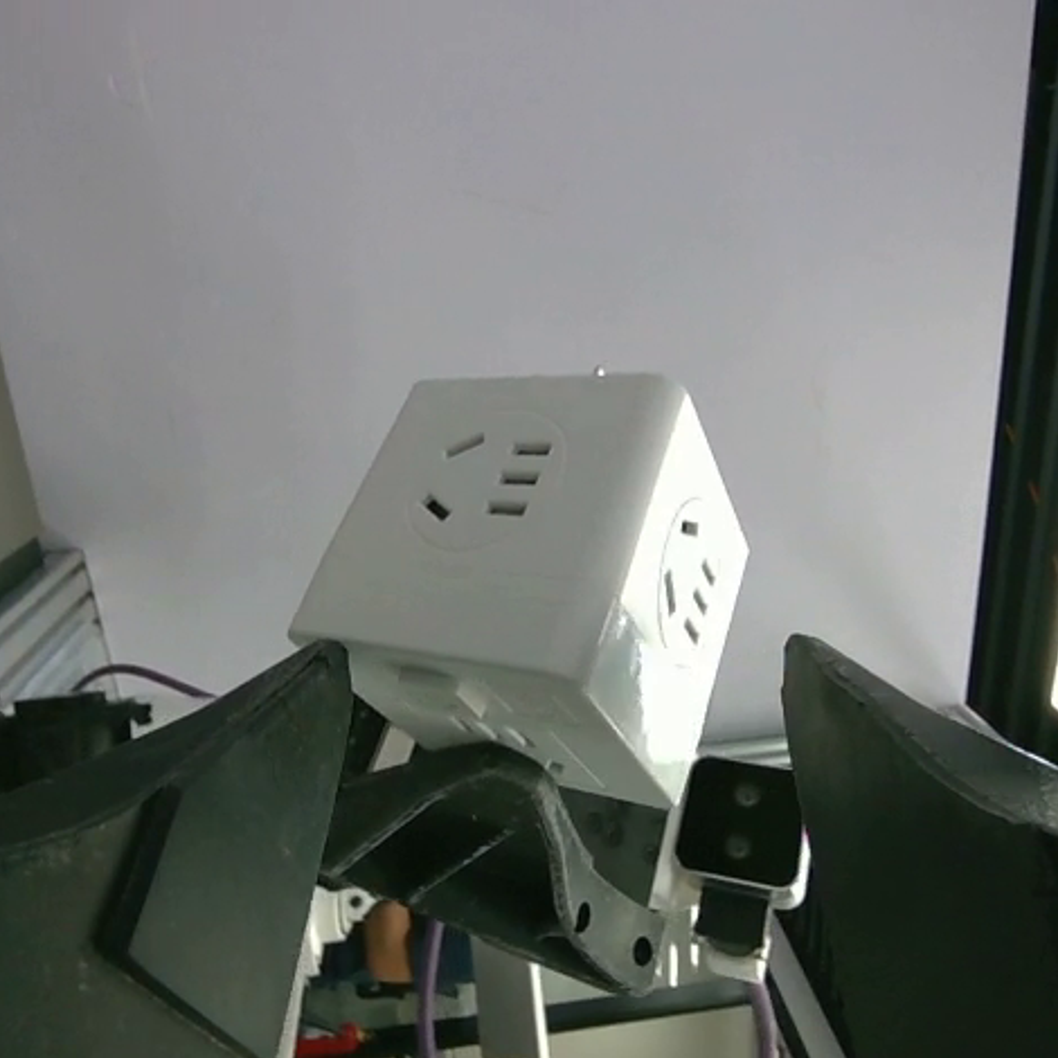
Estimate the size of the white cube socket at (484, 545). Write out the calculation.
Physical span ≈ 7.9 cm
Opposite edges: (350, 508), (729, 613)
Span in pixels = √((729 - 350)² + (613 - 508)²) = 393 px
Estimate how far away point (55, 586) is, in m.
0.777
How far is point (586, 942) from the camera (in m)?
0.223
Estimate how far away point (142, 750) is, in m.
0.095
